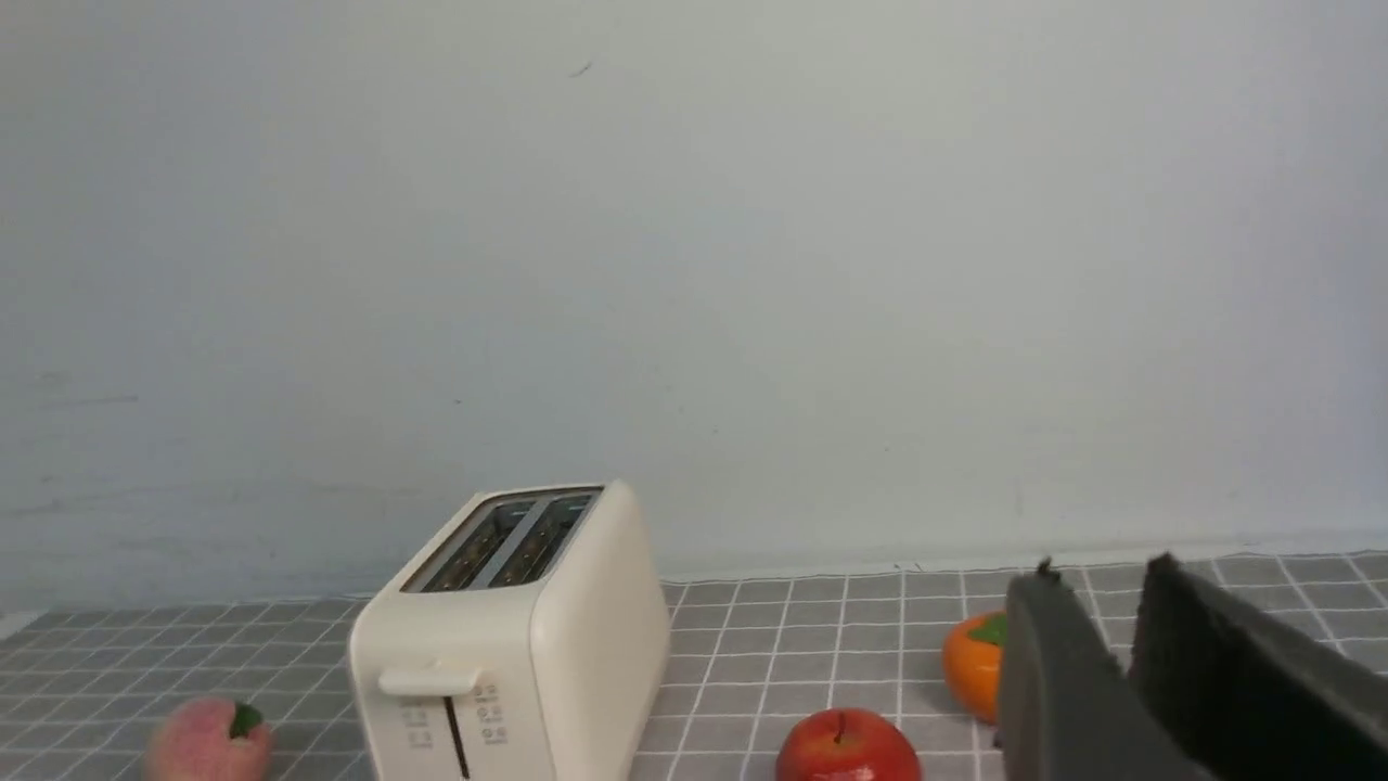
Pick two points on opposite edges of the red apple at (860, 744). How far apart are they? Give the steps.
Actual span ≈ 6.7 cm
Edge pixels: (783, 744), (911, 744)
Span in the image = 911 − 783 = 128 px
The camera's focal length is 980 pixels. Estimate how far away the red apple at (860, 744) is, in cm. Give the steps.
Depth = focal length × actual span / span in the image = 980 × 6.7 / 128 = 51.3 cm
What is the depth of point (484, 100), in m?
0.757
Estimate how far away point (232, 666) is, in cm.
86.1
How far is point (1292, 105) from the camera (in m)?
0.649
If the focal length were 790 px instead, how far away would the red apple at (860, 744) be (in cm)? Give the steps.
Depth = focal length × actual span / span in the image = 790 × 6.7 / 128 = 41.4 cm
